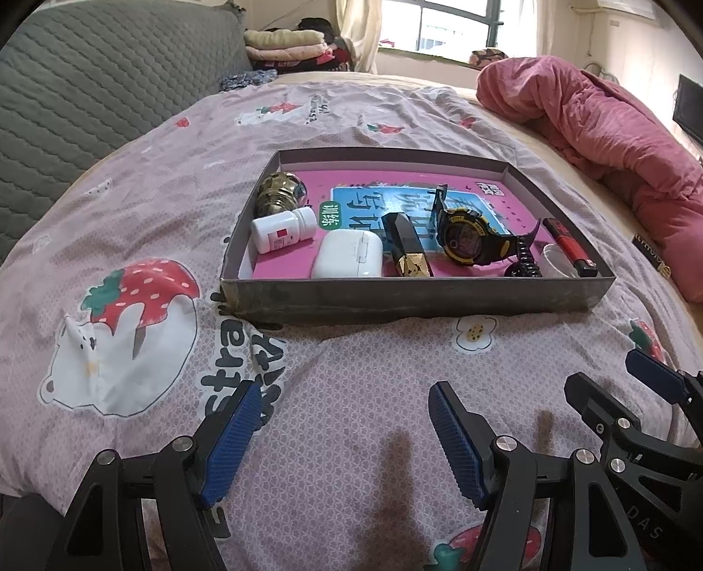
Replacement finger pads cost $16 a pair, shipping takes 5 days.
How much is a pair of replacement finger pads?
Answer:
$16 a pair
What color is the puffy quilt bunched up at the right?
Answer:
It's pink.
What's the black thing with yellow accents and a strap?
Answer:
It's a wristwatch.
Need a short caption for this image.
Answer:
A shallow tray of small items sits on a strawberry-print bed, with black and blue gripper fingers in the foreground.
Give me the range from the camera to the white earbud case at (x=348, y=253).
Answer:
18.6 cm
